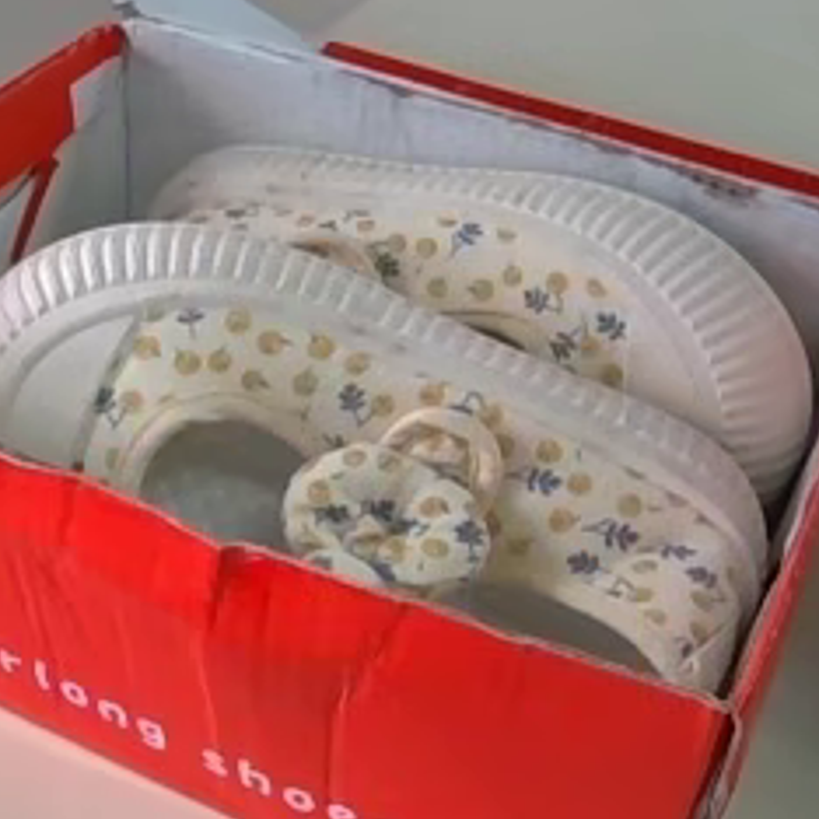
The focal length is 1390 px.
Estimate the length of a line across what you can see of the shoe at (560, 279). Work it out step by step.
Actual size ≈ 13.7 cm
Endpoints: (270, 147), (811, 394)
Size in pixels = √((811 − 270)² + (394 − 147)²) = 595 px
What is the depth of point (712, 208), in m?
0.302
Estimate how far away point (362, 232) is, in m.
0.305
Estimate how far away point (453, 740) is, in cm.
21.5
